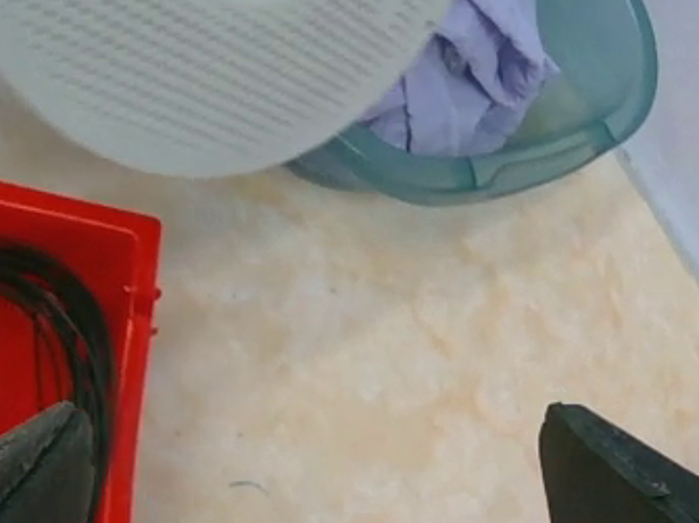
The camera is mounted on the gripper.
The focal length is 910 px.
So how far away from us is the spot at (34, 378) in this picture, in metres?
0.362 m
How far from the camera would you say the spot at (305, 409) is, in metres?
0.429 m
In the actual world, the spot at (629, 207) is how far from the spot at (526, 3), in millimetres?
168 mm
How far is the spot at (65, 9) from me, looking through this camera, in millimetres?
230 mm
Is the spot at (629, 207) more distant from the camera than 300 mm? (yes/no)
yes
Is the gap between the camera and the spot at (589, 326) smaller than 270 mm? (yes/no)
no
